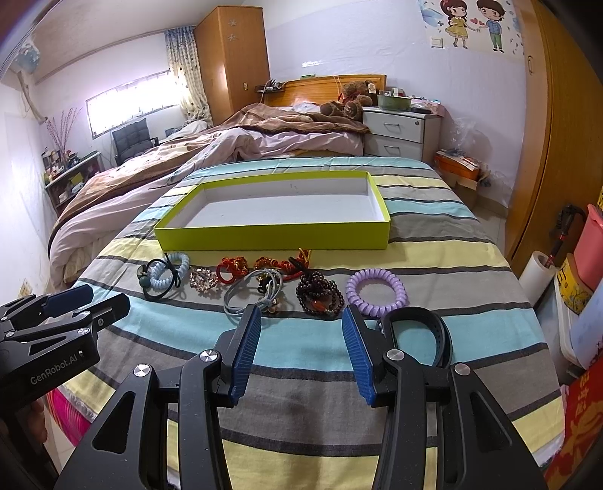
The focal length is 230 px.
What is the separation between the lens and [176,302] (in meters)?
0.201

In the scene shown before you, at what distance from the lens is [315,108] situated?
161.3 cm

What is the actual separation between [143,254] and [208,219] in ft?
0.360

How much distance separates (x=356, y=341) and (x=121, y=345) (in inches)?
8.15

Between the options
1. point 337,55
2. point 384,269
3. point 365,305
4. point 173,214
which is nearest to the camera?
point 365,305

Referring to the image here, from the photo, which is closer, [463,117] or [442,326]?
[442,326]

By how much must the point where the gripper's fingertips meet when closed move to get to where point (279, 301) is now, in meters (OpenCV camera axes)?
(-0.019, 0.004, 0.065)

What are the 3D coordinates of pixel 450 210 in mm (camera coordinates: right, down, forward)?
(219, -62, 281)

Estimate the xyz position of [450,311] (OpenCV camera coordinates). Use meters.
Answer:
(0.128, 0.049, 0.162)

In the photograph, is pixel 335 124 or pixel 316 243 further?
pixel 335 124

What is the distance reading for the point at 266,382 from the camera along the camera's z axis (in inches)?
5.33

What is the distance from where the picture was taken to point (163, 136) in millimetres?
2304

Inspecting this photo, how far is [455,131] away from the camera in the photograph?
1136 mm

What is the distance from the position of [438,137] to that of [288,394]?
165.8cm

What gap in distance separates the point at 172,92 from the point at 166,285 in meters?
3.197

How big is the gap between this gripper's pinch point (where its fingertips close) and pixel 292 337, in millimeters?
44

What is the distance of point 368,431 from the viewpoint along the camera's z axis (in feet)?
0.337

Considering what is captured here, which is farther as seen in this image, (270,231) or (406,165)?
(406,165)

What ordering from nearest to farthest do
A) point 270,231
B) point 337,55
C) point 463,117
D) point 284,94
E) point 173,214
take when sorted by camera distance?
point 270,231 → point 173,214 → point 463,117 → point 337,55 → point 284,94

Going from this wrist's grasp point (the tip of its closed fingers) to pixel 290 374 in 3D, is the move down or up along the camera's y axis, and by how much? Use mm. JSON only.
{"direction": "down", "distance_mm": 44}

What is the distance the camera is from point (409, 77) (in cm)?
118.3

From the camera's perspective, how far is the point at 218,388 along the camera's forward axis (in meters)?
0.066

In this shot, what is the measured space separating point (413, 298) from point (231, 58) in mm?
2762

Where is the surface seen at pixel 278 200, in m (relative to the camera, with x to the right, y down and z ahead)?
(-0.032, -0.079, 0.342)

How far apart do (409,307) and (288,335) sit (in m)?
0.096

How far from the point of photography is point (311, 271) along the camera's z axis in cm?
22.0

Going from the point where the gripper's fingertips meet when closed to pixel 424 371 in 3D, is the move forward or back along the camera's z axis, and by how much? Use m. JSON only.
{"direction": "back", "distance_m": 0.060}
